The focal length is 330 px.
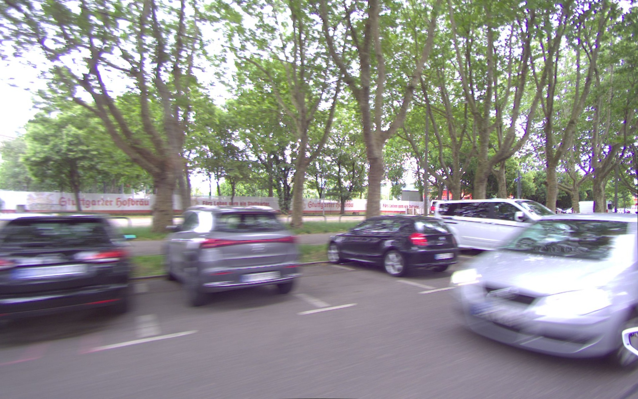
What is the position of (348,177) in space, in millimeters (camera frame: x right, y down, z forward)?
(3839, -3352, 45876)

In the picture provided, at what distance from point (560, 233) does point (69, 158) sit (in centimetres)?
3784

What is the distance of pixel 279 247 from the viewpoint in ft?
17.9

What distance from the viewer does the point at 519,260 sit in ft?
13.8

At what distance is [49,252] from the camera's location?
372 cm

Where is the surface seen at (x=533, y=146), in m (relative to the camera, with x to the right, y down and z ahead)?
(26.98, -6.71, 41.56)

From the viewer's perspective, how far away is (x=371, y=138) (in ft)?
41.6

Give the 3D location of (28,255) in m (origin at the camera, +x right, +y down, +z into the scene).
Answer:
(-3.31, 0.58, 3.69)

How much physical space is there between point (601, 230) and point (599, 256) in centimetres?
236

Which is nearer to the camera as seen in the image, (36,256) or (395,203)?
(36,256)

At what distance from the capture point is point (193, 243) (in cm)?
500

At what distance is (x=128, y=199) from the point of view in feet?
115

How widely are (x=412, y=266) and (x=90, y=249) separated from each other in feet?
23.6

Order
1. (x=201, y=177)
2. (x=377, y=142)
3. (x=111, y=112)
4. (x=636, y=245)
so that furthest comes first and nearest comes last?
(x=201, y=177) > (x=111, y=112) > (x=377, y=142) > (x=636, y=245)

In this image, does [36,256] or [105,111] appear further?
[105,111]

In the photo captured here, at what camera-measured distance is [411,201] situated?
5587 cm

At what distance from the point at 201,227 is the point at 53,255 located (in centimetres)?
181

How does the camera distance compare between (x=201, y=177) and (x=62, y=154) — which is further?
(x=201, y=177)

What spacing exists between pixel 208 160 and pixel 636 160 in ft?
220

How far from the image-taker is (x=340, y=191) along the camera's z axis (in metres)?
44.9

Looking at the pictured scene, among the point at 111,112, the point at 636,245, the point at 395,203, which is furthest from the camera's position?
the point at 395,203

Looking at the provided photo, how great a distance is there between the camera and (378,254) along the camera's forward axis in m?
8.28

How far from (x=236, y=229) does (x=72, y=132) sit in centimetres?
3091
